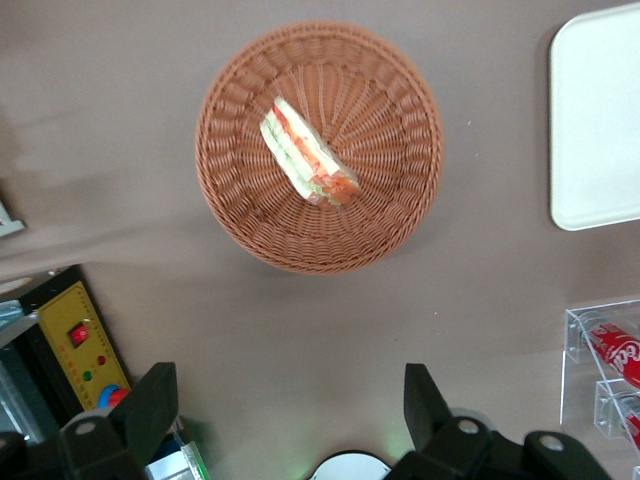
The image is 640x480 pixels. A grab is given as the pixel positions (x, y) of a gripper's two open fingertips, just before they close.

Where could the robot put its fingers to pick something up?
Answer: [[284, 185], [329, 139]]

